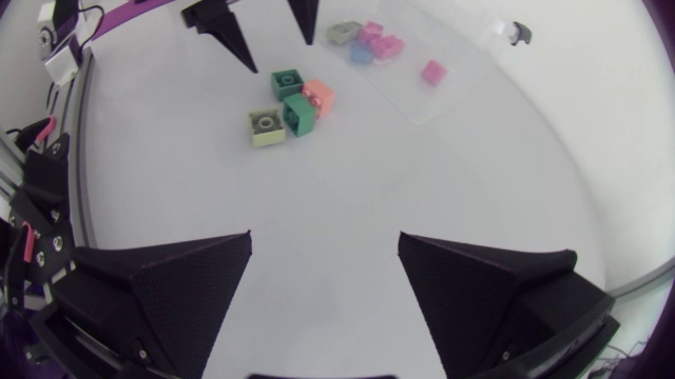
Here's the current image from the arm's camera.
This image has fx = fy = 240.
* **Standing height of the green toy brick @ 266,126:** 2.2 cm.
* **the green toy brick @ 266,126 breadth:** 3.3 cm.
